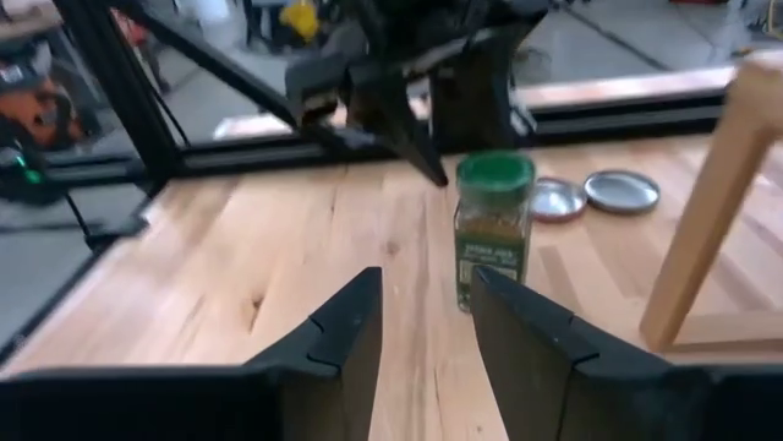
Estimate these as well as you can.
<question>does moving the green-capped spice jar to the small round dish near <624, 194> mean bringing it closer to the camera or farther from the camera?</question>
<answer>farther</answer>
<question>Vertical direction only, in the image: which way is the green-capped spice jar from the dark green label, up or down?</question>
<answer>up</answer>
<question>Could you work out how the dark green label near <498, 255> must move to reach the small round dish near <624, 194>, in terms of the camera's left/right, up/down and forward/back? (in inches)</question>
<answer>right 5.7, up 1.7, forward 4.8</answer>
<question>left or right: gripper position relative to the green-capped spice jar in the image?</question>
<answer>left</answer>
